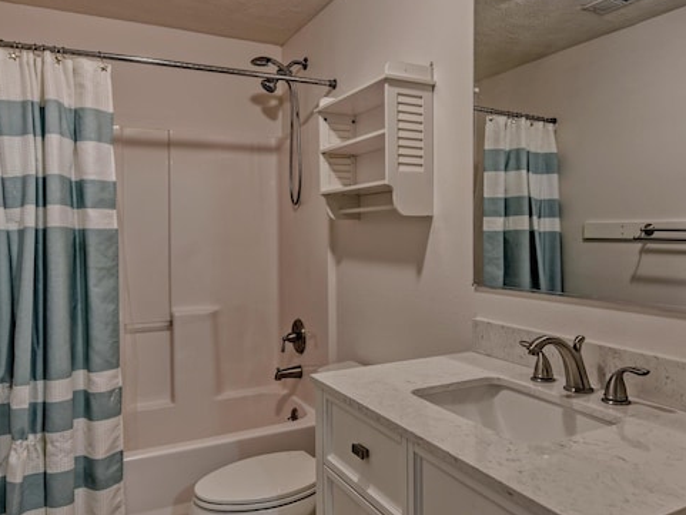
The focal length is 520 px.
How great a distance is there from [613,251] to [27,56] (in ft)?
6.85

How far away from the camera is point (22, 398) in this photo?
6.36 ft

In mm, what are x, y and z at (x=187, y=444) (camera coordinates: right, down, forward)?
(-644, 777, 2251)

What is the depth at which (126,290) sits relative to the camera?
2.86m

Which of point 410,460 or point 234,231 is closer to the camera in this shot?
point 410,460

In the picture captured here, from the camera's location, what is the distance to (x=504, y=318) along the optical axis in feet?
4.97

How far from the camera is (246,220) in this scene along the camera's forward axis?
3147 millimetres

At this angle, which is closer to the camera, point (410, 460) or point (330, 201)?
point (410, 460)

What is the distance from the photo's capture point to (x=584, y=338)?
4.03 ft

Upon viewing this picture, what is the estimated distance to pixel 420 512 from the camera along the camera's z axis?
101 cm

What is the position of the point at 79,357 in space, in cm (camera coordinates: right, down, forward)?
(-100, 38, 207)

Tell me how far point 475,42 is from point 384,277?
0.94 meters

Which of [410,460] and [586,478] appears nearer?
[586,478]

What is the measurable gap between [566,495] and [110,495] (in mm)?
1896

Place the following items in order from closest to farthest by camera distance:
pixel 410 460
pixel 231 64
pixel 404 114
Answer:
pixel 410 460, pixel 404 114, pixel 231 64

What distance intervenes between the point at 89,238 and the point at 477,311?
146cm

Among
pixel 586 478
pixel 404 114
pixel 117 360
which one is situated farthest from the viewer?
pixel 117 360

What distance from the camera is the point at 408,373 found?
1.39 m

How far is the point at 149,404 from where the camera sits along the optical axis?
2.89m

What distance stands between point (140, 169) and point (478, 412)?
2279 millimetres

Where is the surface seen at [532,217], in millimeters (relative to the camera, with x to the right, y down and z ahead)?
(542, -114, 1465)

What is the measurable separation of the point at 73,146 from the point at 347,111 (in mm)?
1061

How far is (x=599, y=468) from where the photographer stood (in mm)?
815
